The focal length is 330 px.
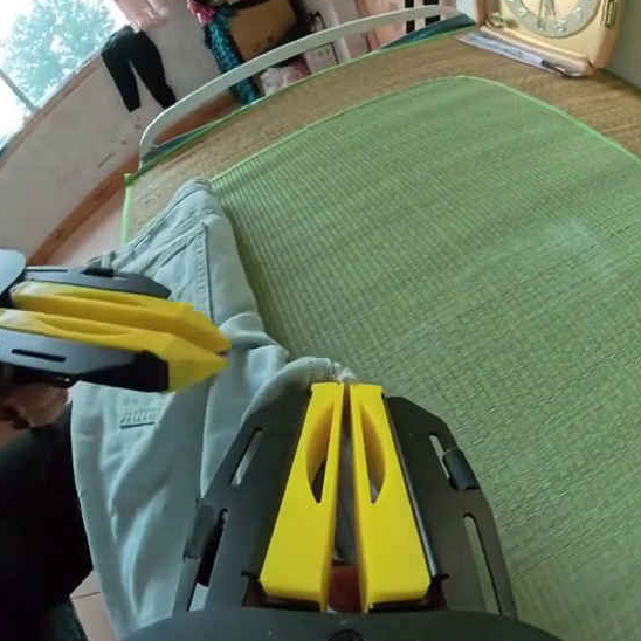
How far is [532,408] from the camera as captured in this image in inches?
9.76

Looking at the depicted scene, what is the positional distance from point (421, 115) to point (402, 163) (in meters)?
0.17

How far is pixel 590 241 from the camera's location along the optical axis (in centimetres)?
31.0

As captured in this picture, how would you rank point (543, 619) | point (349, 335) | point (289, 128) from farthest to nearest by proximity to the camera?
1. point (289, 128)
2. point (349, 335)
3. point (543, 619)

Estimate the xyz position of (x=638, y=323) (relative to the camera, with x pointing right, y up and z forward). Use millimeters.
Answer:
(321, 18, 244)

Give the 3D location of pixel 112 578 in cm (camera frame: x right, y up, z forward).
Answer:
(-27.2, -29.6, 28.3)

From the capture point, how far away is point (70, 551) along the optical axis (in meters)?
0.33

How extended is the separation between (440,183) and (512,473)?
1.238 ft

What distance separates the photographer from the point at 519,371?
26.9 cm

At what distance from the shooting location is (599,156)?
0.37 meters

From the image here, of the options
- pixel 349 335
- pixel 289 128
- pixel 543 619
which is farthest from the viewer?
pixel 289 128

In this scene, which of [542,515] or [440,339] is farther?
[440,339]

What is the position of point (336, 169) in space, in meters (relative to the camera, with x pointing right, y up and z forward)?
(0.021, 0.246, 0.520)

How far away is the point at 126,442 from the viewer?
354 mm

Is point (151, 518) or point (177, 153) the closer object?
point (151, 518)

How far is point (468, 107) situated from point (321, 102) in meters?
0.34

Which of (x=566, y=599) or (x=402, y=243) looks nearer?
(x=566, y=599)

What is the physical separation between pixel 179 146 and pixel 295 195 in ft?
1.85

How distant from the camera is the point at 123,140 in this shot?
8.848ft

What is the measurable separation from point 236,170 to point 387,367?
521 millimetres

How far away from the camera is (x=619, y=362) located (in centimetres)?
23.5

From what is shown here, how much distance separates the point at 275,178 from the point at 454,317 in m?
0.40

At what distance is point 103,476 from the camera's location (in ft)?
1.15
